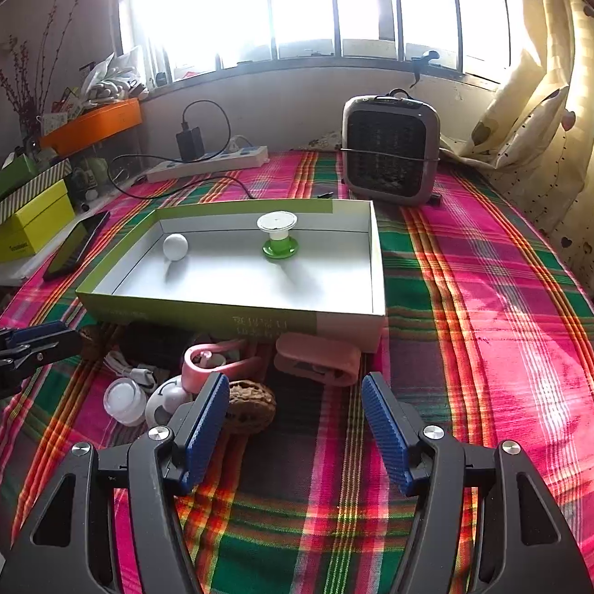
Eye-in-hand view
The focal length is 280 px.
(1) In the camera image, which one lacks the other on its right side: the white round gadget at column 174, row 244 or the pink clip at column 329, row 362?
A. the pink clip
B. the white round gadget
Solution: A. the pink clip
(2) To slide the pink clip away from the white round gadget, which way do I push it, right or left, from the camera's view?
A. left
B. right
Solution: B. right
